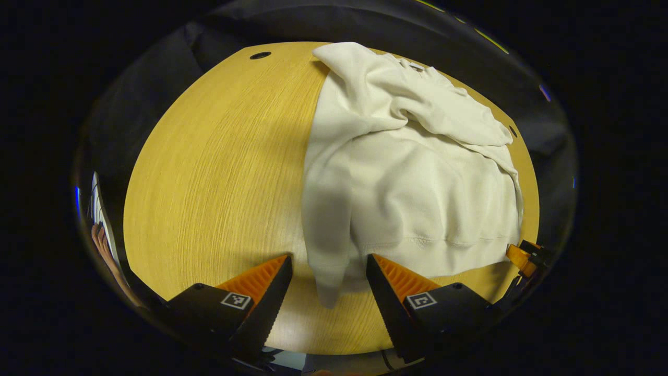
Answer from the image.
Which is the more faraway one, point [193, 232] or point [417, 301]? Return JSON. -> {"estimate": "point [193, 232]"}
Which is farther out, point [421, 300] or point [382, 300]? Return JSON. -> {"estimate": "point [382, 300]"}
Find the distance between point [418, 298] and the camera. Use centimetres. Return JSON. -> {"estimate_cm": 5.8}
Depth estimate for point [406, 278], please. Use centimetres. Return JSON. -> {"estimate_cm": 8.5}
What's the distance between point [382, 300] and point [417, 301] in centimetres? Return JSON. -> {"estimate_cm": 4.1}
